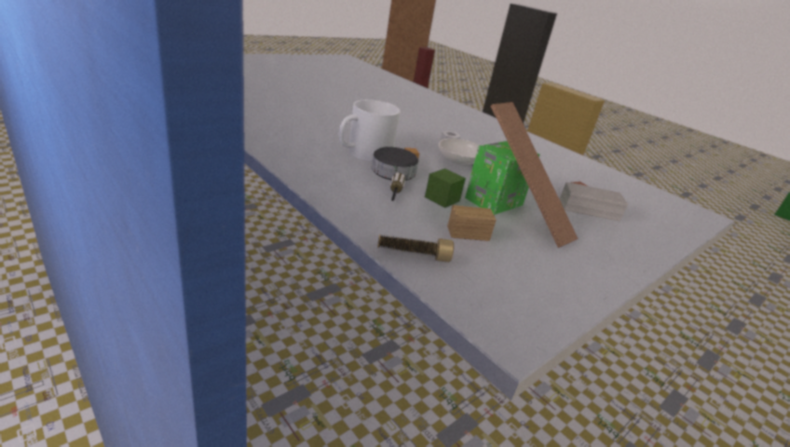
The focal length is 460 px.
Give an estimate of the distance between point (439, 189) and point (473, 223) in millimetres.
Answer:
112 mm
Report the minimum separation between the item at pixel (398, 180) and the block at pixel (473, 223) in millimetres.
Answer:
95 mm
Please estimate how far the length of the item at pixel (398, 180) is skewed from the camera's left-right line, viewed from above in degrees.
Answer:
83 deg
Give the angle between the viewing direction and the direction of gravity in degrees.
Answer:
60 deg
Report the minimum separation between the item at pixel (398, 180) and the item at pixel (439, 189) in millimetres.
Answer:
38 mm
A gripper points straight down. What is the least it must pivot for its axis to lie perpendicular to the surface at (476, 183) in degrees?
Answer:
90 deg
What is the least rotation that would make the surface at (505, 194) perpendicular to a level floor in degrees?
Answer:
0 deg
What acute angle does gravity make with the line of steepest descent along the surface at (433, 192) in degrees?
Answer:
0 deg
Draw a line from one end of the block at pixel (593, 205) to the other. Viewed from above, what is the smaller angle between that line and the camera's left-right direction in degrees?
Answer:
7 deg
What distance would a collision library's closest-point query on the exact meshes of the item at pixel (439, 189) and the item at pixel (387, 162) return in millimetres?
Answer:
56 mm
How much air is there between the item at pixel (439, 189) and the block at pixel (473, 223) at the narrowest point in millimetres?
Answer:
60 mm
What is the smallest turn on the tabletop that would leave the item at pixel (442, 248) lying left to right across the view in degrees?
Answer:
1 deg
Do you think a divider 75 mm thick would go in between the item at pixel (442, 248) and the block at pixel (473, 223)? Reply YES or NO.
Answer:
NO
